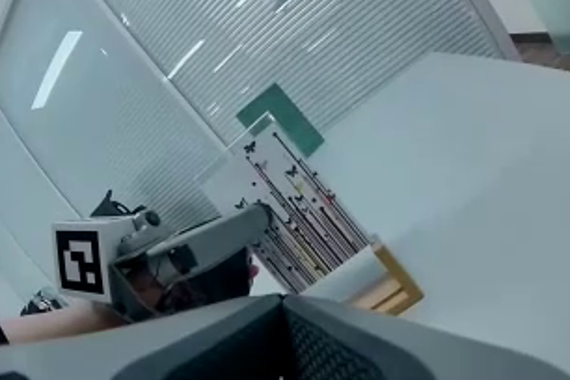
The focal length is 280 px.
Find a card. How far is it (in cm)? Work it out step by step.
Location: (302, 205)
Edges: (235, 149), (332, 271)
Span in pixels = √((332 − 235)² + (271 − 149)²) = 156 px
Real span ≈ 13.7 cm
Distance from the camera = focal length × real span ÷ span in pixels = 280 × 13.7 ÷ 156 = 24.6 cm
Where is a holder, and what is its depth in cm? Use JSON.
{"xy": [390, 284], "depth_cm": 22.9}
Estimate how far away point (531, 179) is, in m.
0.21
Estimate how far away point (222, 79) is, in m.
1.06
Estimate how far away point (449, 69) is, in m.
0.59
